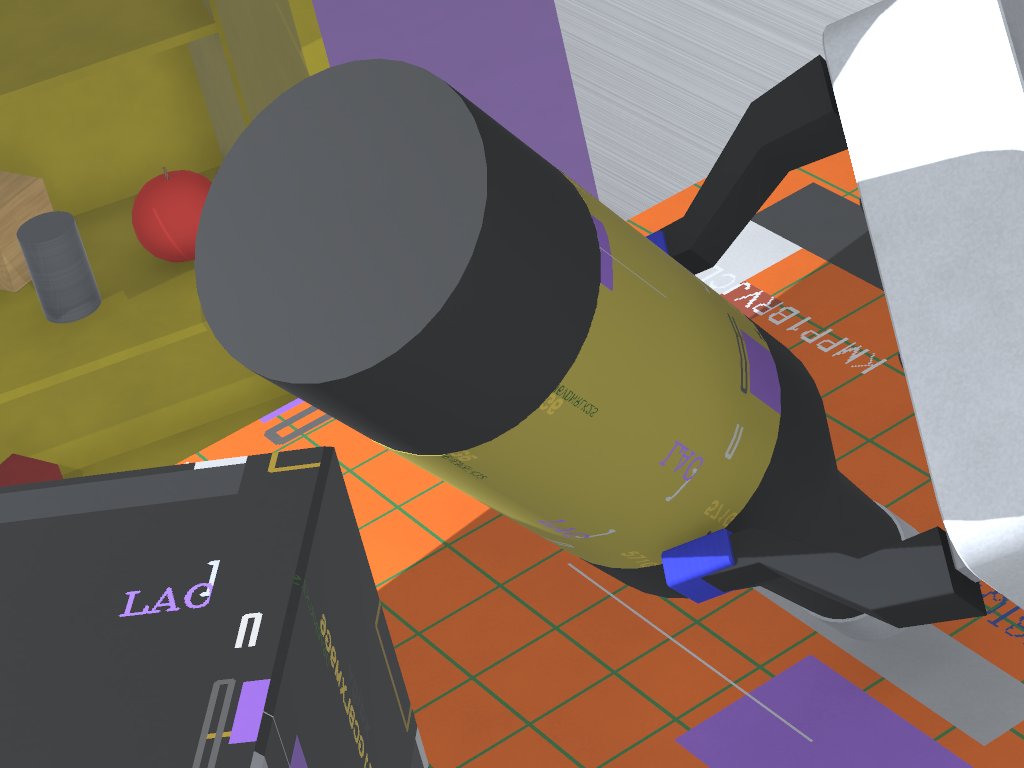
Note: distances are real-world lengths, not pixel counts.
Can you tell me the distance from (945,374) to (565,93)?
7.778 feet

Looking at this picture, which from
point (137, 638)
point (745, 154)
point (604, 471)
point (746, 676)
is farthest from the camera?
point (746, 676)

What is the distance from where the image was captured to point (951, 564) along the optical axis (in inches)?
21.84

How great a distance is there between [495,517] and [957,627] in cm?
13.6

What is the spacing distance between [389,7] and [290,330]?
266.3 centimetres

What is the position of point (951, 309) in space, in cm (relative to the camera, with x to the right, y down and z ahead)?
(8.1, -1.4, 55.1)

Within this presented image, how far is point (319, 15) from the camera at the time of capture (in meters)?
3.16

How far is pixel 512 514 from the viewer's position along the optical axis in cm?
57.1

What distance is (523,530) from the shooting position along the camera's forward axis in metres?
0.78

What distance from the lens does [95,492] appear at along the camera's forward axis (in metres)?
0.32

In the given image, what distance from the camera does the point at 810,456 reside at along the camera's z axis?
60.1 centimetres

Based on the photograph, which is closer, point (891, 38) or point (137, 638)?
point (137, 638)

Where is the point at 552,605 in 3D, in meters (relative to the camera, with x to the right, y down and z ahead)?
(0.010, 0.056, 0.750)

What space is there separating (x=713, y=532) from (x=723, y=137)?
122.3 centimetres

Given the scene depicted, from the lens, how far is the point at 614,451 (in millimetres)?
549

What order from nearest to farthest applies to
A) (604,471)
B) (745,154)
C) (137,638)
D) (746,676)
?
(137,638) → (604,471) → (745,154) → (746,676)

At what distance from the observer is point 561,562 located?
30.10 inches

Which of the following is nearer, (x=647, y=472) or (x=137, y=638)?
(x=137, y=638)

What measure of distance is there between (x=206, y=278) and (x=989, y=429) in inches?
5.64

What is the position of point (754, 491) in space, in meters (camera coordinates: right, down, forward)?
(0.048, 0.021, 0.587)

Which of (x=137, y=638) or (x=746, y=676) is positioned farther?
(x=746, y=676)

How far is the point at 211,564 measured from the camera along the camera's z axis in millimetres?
305
